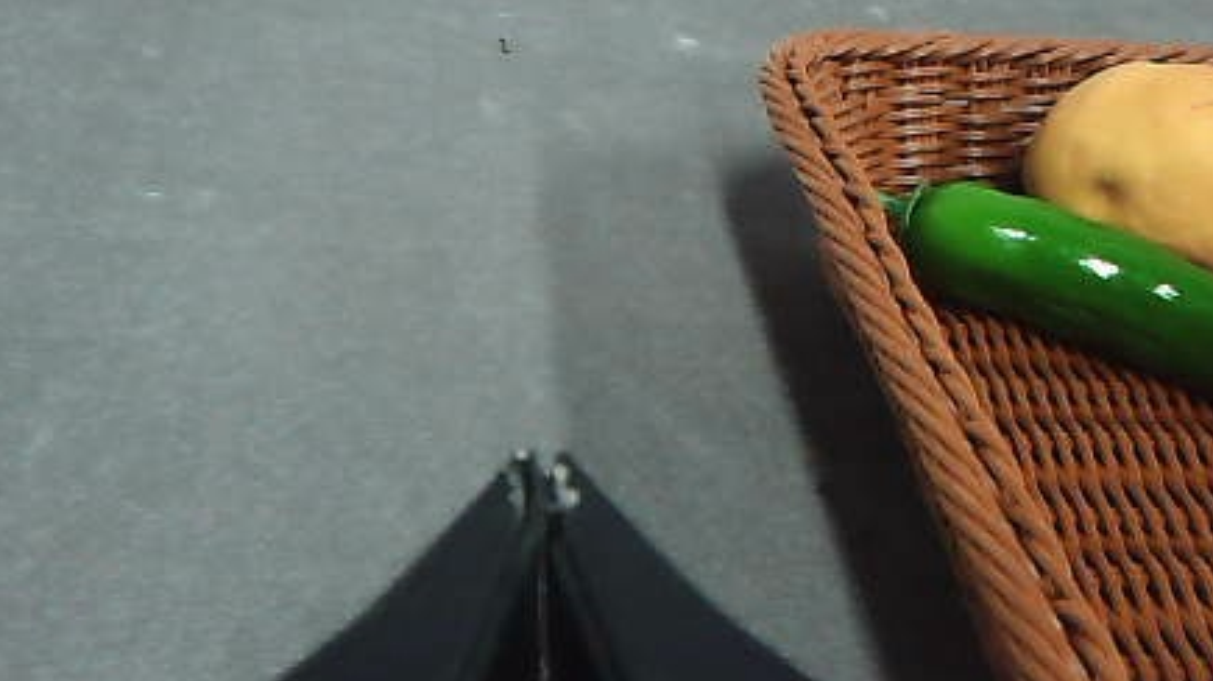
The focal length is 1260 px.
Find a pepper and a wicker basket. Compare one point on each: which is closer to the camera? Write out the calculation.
Pepper: pixel (1013, 255), depth ≈ 33.1 cm
Wicker basket: pixel (1169, 576), depth ≈ 27.2 cm
Depths: 27.2 < 33.1
Answer: wicker basket
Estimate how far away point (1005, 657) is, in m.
0.197
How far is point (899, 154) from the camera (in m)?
0.387
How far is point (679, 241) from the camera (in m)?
0.394
